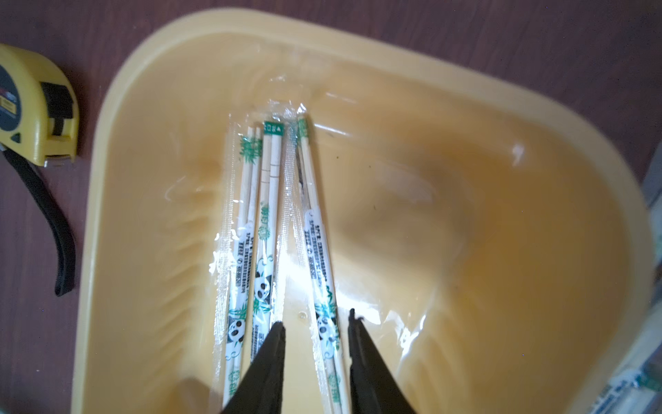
Operator: What's the distance between the point at (x=58, y=327) and the point at (x=103, y=48)?
1) 4.0 centimetres 2) 8.8 centimetres 3) 42.5 centimetres 4) 19.3 centimetres
Robot: 4) 19.3 centimetres
Operator: Find the depth of the point at (x=570, y=64).
1) 19.6 centimetres 2) 10.3 centimetres 3) 37.3 centimetres 4) 5.4 centimetres
Robot: 2) 10.3 centimetres
Operator: Let me know the depth of the point at (x=417, y=277).
1) 19.4 centimetres 2) 12.8 centimetres
Robot: 2) 12.8 centimetres
Operator: What's the 3D distance the point at (x=435, y=357) to the point at (x=300, y=254)?
1) 18.3 centimetres 2) 9.6 centimetres
Robot: 2) 9.6 centimetres
Operator: The point at (x=570, y=64) is how far from the point at (x=97, y=85)?
1) 45.6 centimetres 2) 24.5 centimetres 3) 13.2 centimetres
Robot: 2) 24.5 centimetres
